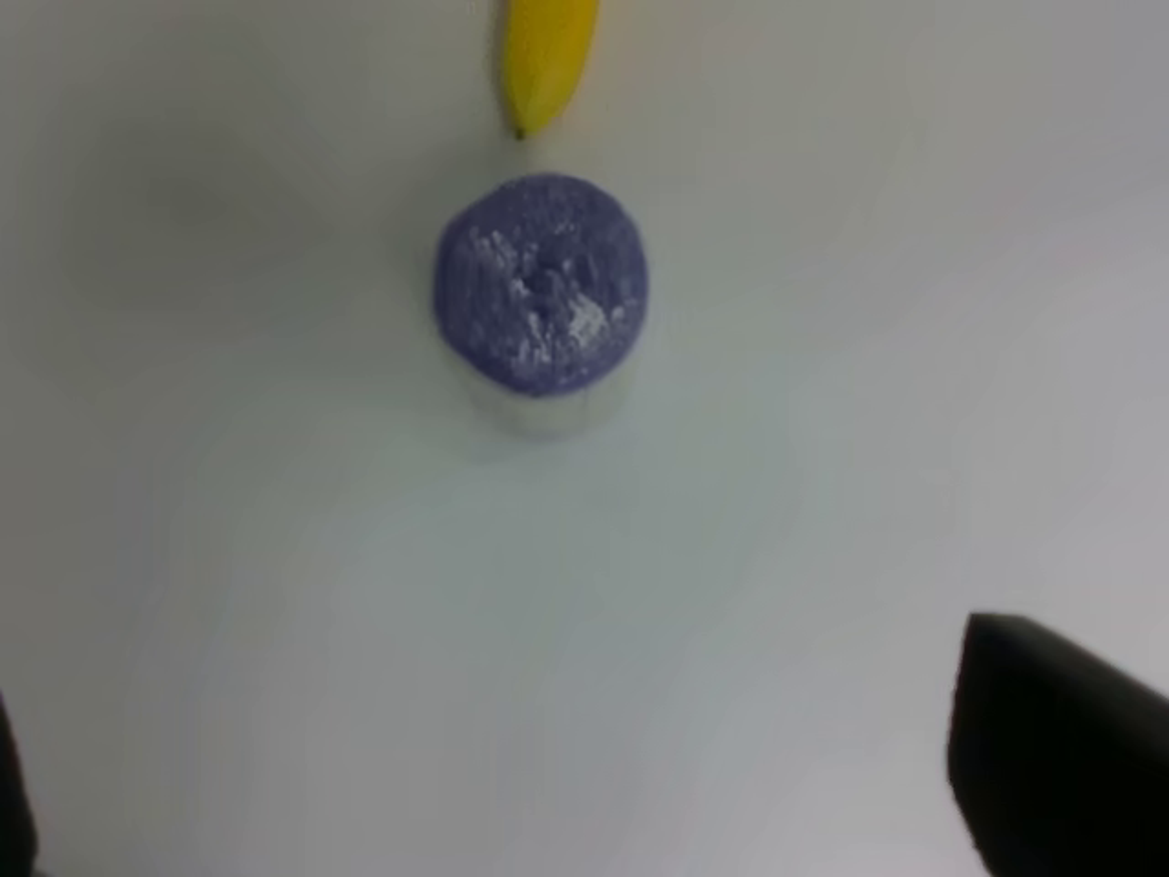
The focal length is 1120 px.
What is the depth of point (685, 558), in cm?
41.8
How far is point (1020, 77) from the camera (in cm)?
43.9
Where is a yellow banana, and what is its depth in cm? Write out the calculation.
Position in the image: (550, 31)
Opposite edges: (505, 68), (583, 68)
Span in the image = 583 - 505 = 78 px
True span ≈ 2.9 cm
Depth = focal length × true span / span in the image = 1120 × 2.9 / 78 = 41.6 cm
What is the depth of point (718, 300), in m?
0.428
